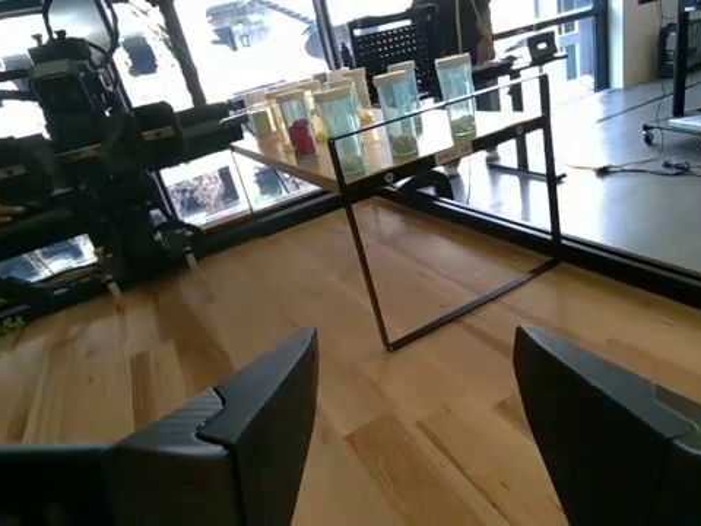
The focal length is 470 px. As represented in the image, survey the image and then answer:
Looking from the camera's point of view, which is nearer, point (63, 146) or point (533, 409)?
point (533, 409)

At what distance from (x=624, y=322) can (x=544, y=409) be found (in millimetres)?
317

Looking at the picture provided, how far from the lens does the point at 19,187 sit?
486mm

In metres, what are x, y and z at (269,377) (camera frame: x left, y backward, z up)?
(0.013, -0.078, -0.019)

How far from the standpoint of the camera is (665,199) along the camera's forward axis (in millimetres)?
2423

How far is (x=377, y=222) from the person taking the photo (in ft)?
2.22

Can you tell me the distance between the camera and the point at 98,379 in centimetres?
46.7

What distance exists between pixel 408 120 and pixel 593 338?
218 mm

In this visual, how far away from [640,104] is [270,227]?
4.50 metres

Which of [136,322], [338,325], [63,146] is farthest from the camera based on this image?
[136,322]

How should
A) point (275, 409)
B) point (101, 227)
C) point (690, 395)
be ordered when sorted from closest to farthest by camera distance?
point (275, 409) < point (690, 395) < point (101, 227)

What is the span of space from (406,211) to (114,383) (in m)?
0.43

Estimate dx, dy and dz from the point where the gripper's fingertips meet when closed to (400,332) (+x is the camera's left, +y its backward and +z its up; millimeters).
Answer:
(-28, -306, -42)

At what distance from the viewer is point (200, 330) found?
50.7 cm

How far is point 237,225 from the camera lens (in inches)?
29.67

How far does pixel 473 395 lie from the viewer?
32.5 cm

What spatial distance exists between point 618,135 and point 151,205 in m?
3.82

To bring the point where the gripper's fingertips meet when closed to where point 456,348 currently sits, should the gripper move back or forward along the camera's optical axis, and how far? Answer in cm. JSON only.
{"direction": "forward", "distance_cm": 26.8}

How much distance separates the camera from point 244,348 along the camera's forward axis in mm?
453

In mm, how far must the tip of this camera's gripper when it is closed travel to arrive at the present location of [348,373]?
282

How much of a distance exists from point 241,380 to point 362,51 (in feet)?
7.92

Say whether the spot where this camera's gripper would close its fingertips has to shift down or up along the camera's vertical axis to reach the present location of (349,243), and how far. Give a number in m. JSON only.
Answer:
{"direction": "up", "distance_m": 0.045}

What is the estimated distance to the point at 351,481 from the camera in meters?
0.28

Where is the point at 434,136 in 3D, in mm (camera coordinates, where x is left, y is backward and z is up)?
(-69, -381, 103)

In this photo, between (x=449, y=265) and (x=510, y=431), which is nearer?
(x=510, y=431)

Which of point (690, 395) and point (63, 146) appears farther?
point (63, 146)

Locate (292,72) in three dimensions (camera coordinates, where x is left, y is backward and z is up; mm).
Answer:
(444, -3704, 1484)
